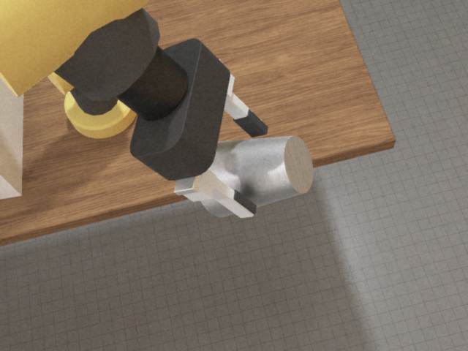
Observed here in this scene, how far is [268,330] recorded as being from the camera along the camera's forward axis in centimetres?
164.7

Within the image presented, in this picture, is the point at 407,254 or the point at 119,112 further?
the point at 407,254

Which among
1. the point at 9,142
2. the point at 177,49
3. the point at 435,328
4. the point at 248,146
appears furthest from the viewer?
the point at 435,328

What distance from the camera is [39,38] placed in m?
0.314

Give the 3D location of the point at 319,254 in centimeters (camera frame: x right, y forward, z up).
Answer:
(24.8, 172.7, -22.9)

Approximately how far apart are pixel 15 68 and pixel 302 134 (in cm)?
65.2

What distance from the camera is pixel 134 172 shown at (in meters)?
0.926

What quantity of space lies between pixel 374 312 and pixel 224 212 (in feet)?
4.088

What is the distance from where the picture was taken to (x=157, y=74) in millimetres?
386

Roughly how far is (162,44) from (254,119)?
1.890 ft

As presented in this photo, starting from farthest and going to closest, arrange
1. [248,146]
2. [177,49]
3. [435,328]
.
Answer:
[435,328]
[248,146]
[177,49]

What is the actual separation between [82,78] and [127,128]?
0.609m

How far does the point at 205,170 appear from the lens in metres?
0.416

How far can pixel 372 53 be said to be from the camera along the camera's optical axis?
6.599 ft

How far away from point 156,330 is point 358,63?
1.029 metres

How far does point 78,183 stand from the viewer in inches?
36.52

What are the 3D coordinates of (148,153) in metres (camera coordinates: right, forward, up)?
(-0.058, 0.403, 0.015)

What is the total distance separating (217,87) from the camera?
0.434 m

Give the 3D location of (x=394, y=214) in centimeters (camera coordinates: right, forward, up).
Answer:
(47.5, 175.7, -11.6)

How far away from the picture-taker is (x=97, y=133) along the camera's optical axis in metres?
0.940

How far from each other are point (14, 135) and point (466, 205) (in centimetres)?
131.8

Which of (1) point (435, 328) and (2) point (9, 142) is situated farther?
(1) point (435, 328)
